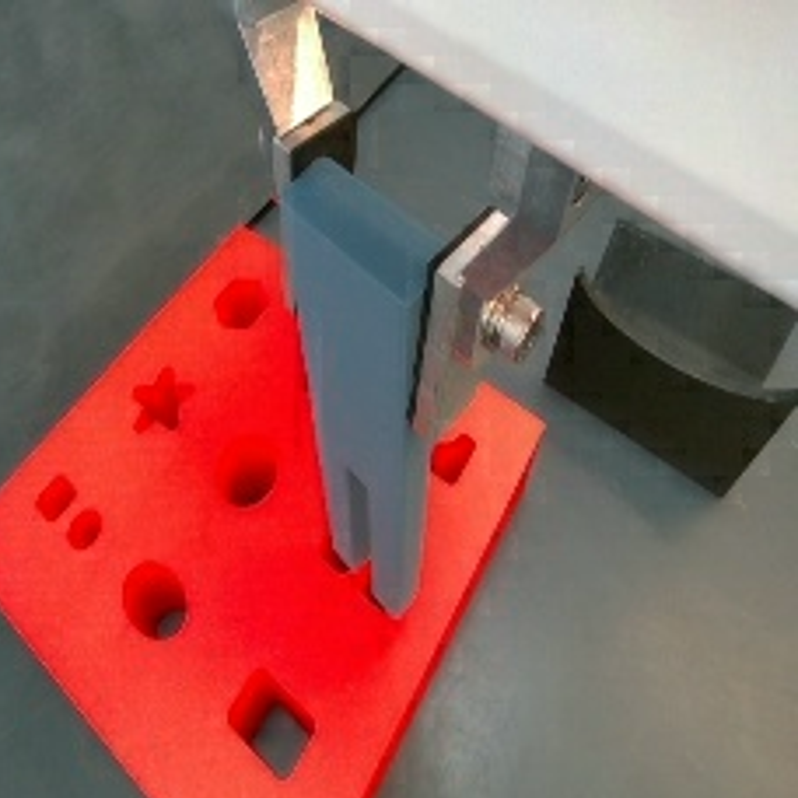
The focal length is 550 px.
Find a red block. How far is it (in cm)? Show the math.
Location: (183, 488)
Edges: (51, 439), (426, 684)
Apparent size = sqrt((426 - 51)**2 + (684 - 439)**2) = 448 px
Physical size ~ 22.9 cm
Distance from the camera = focal length * physical size / apparent size = 550 * 22.9 / 448 = 28.1 cm
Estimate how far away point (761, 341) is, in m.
0.352
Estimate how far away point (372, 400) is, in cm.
14.1
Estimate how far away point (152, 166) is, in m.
0.402
